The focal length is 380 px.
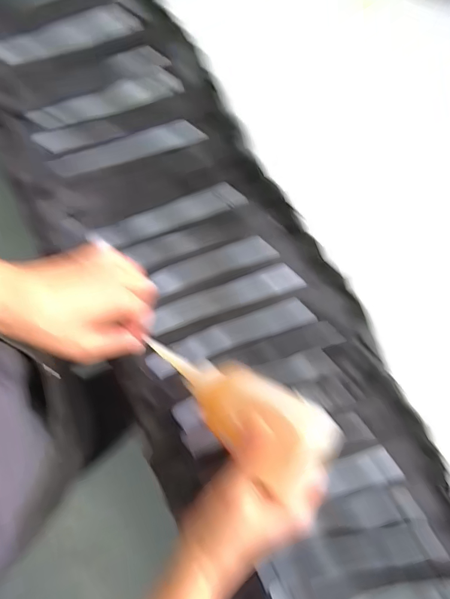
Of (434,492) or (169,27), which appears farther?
(169,27)

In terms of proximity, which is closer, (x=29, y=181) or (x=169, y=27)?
(x=29, y=181)

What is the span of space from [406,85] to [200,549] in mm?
652

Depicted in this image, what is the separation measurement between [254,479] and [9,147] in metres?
0.394

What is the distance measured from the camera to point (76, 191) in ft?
1.287

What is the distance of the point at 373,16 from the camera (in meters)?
0.525

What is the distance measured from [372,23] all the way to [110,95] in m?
0.381

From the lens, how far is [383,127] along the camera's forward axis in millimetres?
620

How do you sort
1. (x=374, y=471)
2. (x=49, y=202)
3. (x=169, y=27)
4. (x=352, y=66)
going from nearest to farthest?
(x=374, y=471) → (x=49, y=202) → (x=169, y=27) → (x=352, y=66)

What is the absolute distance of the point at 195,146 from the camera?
405 mm

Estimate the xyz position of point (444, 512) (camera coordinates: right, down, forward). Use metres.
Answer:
(0.198, 0.192, 0.346)

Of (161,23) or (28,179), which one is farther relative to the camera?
(161,23)

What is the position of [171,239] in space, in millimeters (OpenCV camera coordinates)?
(-55, -62, 395)

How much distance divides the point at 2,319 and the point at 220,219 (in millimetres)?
218

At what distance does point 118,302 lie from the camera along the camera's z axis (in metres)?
0.314

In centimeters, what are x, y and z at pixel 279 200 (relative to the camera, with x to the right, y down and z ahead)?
(5.3, -9.8, 37.9)

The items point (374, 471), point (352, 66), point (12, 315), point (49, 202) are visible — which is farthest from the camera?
point (352, 66)

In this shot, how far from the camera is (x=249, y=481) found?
27.1 centimetres

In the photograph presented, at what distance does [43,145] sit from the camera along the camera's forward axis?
1.333ft

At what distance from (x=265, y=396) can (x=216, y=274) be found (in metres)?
0.147

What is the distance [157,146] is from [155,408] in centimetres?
27.3

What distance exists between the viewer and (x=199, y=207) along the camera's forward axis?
1.326 feet

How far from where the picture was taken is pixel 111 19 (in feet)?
1.478
